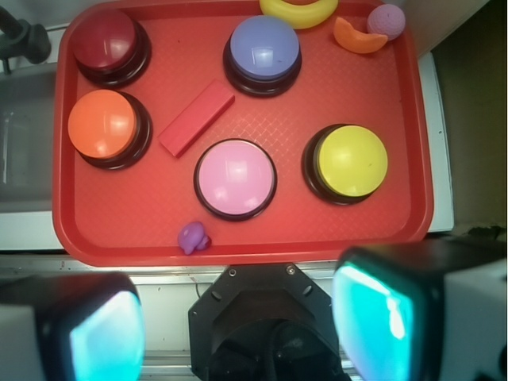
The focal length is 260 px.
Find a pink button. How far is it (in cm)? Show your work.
Pixel: (236, 178)
Endpoints: (235, 139), (235, 221)
Apparent size = 221 - 139 = 82 px
Actual size ≈ 8.1 cm
Depth = focal length · actual size / apparent size = 260 · 8.1 / 82 = 25.7 cm
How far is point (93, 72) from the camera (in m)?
0.274
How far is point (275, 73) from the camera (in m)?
0.264
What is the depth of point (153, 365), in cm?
27.1
